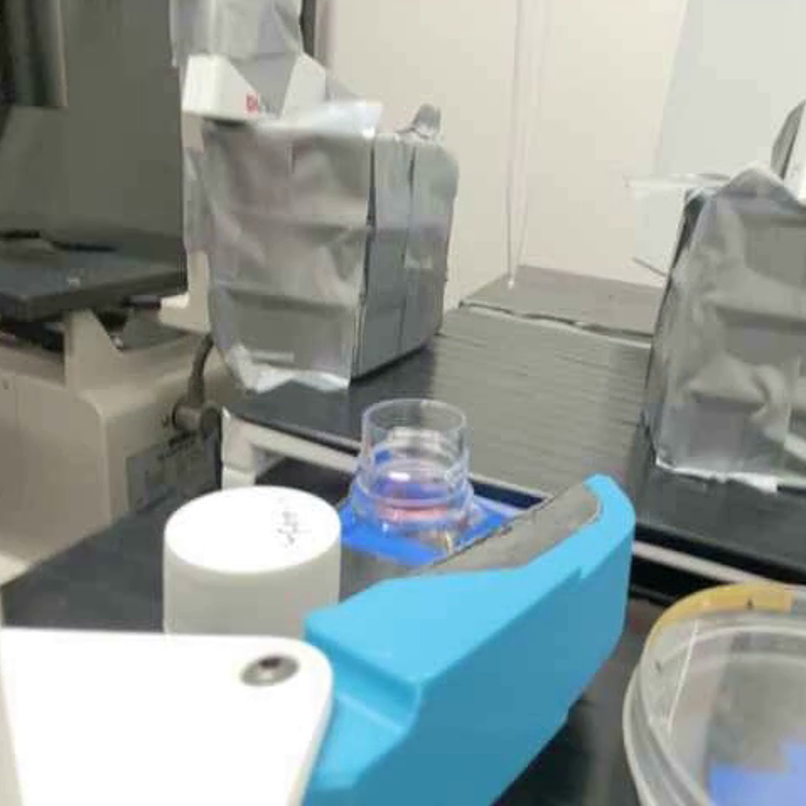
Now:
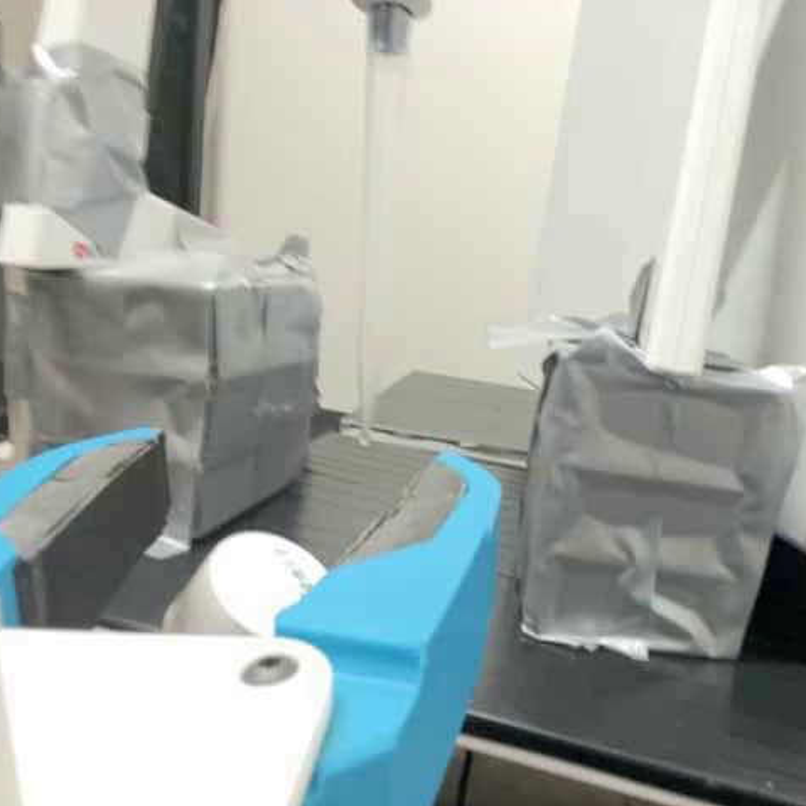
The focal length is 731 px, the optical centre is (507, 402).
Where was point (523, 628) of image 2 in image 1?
[657, 462]
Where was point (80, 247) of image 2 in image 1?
[251, 100]
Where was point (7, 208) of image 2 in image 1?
[190, 59]
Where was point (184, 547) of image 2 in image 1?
[344, 384]
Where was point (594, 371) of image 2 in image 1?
[743, 207]
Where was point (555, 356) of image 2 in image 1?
[698, 199]
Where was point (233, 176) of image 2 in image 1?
[344, 75]
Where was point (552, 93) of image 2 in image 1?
out of view
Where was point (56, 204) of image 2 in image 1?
[233, 56]
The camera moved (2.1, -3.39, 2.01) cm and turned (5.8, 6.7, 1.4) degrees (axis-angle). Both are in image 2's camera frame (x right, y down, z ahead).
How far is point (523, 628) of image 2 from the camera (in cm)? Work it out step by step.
In image 1: (657, 462)
Lens distortion: small
Corrected for the turn = (657, 462) rotated by (-5.8, -6.7, -1.4) degrees = (573, 533)
Disparity in y = 533 - 628 = -95 px
Pixels from centre = 533 - 402 = 131 px
Depth = (focal length * move down - pixels from centre * move ahead) / disparity = (731 * (-3.39) - 131 * 2.01) / (-95) = (-2478.09 - 263.31) / (-95) = -2741.4 / (-95) = 28.9 cm
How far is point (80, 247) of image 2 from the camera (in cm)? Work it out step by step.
In image 1: (251, 100)
Lens distortion: small
Corrected for the turn = (251, 100) rotated by (-5.8, -6.7, -1.4) degrees = (155, 178)
Disparity in x = 155 - 80 = 75 px
Pixels from centre = 155 - 507 = -352 px
Depth = (focal length * move right - pixels from centre * move ahead) / disparity = (731 * 2.1 - (-352) * 2.01) / 75 = (1535.1 - (-707.52)) / 75 = 2242.62 / 75 = 29.9 cm
